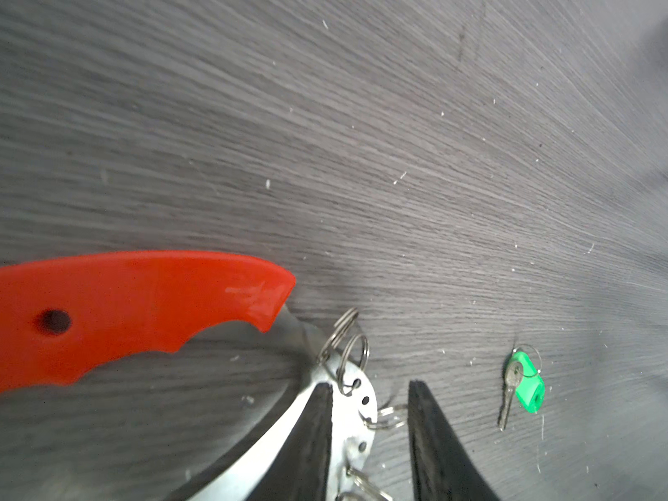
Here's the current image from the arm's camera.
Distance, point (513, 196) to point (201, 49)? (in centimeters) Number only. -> 17.1
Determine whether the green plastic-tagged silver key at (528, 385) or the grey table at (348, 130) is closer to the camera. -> grey table
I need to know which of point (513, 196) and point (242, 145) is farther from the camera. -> point (513, 196)
